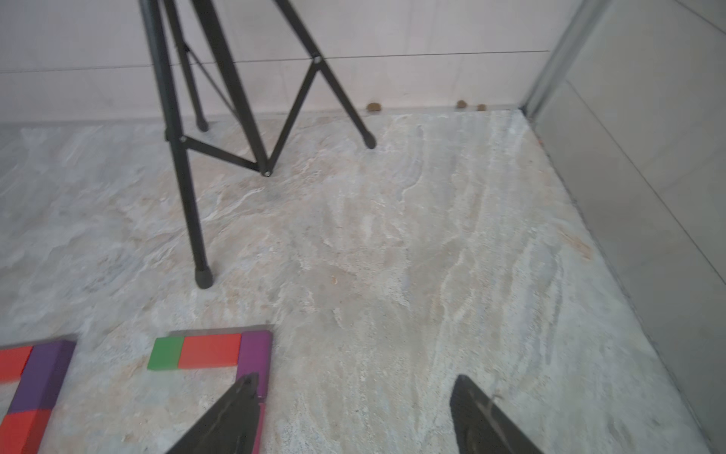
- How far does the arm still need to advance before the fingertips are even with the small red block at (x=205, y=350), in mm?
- roughly 121 millimetres
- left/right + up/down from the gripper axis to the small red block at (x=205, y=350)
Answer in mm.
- left: 152 millimetres and down: 124 millimetres
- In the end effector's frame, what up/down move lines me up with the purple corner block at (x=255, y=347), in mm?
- down: 123 millimetres
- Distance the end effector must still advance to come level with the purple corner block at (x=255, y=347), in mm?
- roughly 125 millimetres
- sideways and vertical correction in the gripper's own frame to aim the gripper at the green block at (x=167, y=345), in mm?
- left: 193 millimetres and down: 122 millimetres
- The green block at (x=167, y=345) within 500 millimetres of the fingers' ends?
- yes
